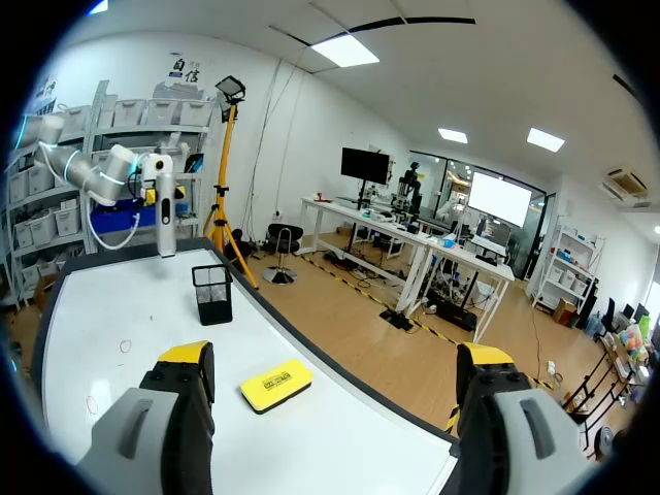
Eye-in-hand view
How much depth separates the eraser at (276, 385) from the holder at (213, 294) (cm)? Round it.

11

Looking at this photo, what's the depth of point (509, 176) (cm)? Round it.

383

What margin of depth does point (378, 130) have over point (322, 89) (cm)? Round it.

133

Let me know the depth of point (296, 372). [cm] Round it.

29

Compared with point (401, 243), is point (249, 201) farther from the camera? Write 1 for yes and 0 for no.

0

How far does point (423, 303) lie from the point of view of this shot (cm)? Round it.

217

